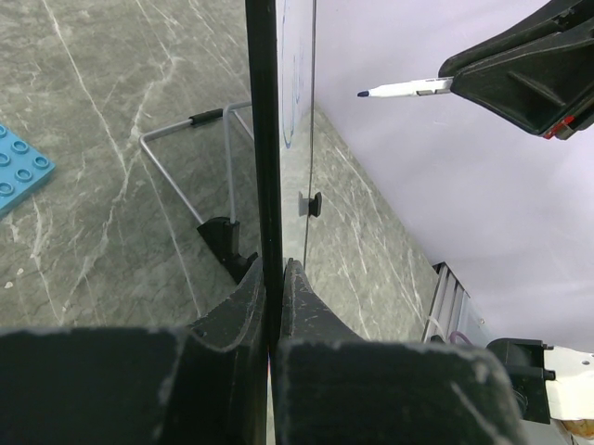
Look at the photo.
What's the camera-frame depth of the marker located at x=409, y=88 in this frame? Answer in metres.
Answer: 0.225 m.
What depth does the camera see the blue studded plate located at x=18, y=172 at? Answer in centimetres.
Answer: 24.5 cm.
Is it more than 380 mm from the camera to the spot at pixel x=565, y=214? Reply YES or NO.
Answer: YES.
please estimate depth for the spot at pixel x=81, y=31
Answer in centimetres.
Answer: 35.6 cm.
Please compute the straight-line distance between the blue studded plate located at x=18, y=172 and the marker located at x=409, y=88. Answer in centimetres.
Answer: 26.6 cm.
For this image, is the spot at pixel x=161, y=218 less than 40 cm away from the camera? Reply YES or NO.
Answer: YES.
